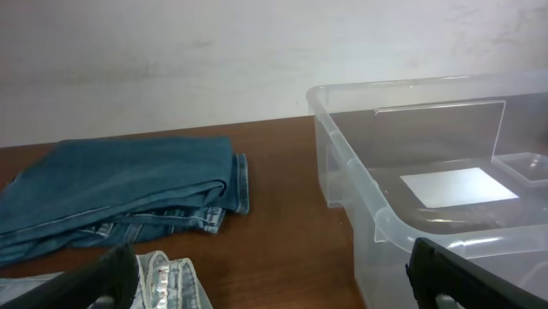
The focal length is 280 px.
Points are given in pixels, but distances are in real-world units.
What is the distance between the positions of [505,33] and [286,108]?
1.681ft

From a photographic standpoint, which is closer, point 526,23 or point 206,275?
point 206,275

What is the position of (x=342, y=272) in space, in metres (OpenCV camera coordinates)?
(0.069, 0.119, 0.282)

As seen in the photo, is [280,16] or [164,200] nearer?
[164,200]

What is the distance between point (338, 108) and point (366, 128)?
0.055 metres

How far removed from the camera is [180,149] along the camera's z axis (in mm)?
464

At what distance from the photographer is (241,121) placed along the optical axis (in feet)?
2.046

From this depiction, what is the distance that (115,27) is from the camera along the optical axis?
50.7cm

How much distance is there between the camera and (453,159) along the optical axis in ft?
1.425

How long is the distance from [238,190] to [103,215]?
6.18 inches

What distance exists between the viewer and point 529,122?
16.41 inches

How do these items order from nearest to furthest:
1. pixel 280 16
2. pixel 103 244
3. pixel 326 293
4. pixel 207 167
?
pixel 326 293
pixel 103 244
pixel 207 167
pixel 280 16

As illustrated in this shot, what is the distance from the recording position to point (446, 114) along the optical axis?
0.396m

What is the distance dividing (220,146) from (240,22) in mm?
247

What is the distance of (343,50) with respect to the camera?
0.583 m

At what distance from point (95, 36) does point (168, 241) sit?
1.360 feet

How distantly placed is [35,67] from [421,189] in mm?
687

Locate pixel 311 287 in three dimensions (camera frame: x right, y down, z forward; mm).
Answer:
(36, 128, 270)

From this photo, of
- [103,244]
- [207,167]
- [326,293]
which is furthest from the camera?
[207,167]

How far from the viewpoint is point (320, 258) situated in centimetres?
29.9

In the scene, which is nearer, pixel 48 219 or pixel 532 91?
pixel 48 219

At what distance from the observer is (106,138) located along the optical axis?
59.4cm

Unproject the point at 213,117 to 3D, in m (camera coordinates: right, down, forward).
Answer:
(-0.131, -0.081, 0.610)
